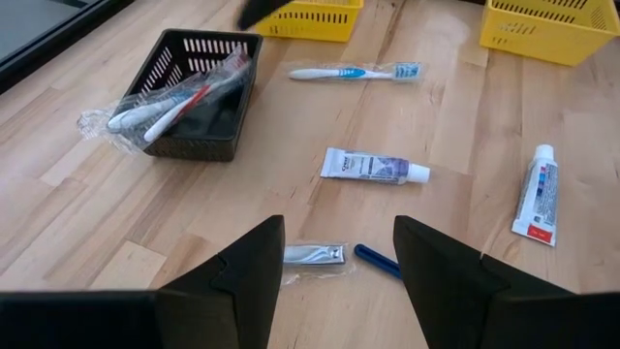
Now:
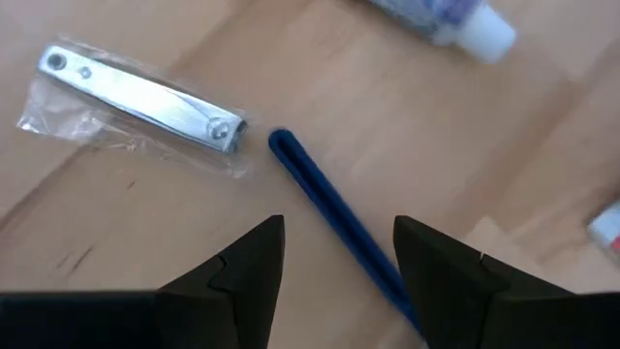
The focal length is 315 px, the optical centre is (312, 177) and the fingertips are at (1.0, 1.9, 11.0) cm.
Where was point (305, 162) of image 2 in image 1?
[375, 252]
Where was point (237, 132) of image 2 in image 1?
[343, 251]
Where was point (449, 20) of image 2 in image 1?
[401, 174]
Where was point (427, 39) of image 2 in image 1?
[395, 184]
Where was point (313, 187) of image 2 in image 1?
[379, 260]
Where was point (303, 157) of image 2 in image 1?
[371, 251]
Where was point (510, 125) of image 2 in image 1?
[450, 203]
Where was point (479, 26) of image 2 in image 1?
[413, 172]
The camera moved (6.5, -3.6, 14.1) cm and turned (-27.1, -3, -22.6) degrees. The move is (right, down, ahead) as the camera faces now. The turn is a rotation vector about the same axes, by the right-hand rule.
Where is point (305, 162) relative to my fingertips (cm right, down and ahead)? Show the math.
Same point in image 1: (375, 252)
Lens distortion: small
Without the rotation = (375, 252) rotated by (27.1, 3, 22.6) degrees = (387, 126)
Parallax in x = 387 - 305 = 82 px
Pixels from centre = 387 - 312 = 75 px
Depth = (focal length · move right - pixels from centre · move ahead) / parallax = (315 · 6.5 - 75 · 14.1) / 82 = (2047.5 - 1057.5) / 82 = 990 / 82 = 12.1 cm
Right of the camera = (x - centre x) · depth / focal length = (305 - 312) · 12.1 / 315 = -0.3 cm
Down from the camera = (y - centre y) · depth / focal length = (162 - 177) · 12.1 / 315 = -0.6 cm
Offset = (right, down, depth) - fingertips = (-0.3, -0.6, 12.1) - (1.0, 1.9, 11.0) = (-1.3, -2.5, 1.1) cm
Would the fingertips close on that exact spot? no
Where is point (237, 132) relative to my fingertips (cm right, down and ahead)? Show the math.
Same point in image 1: (343, 251)
Lens distortion: small
Without the rotation = (343, 251) rotated by (27.1, 3, 22.6) degrees = (358, 113)
Parallax in x = 358 - 237 = 121 px
Pixels from centre = 358 - 312 = 46 px
Depth = (focal length · move right - pixels from centre · move ahead) / parallax = (315 · 6.5 - 46 · 14.1) / 121 = (2047.5 - 648.6) / 121 = 1398.9 / 121 = 11.6 cm
Right of the camera = (x - centre x) · depth / focal length = (237 - 312) · 11.6 / 315 = -2.8 cm
Down from the camera = (y - centre y) · depth / focal length = (132 - 177) · 11.6 / 315 = -1.7 cm
Offset = (right, down, depth) - fingertips = (-2.8, -1.7, 11.6) - (1.0, 1.9, 11.0) = (-3.8, -3.6, 0.6) cm
Would the fingertips close on that exact spot? no
